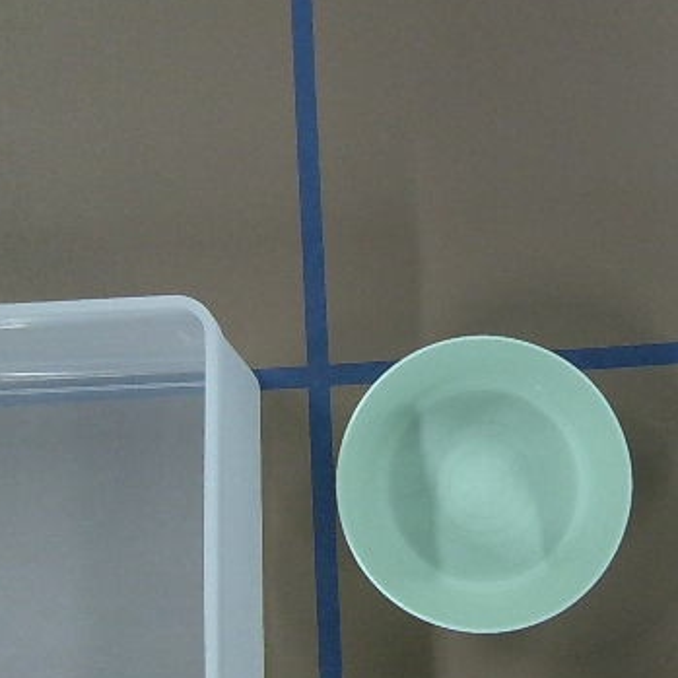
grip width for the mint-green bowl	0.120 m
